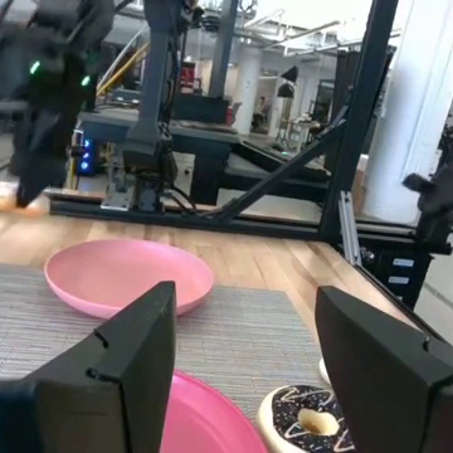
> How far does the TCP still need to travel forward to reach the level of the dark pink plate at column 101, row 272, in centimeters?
~36.2cm
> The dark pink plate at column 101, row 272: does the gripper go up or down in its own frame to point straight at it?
Down
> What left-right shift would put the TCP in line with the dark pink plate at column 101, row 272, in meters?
Left: 0.153m
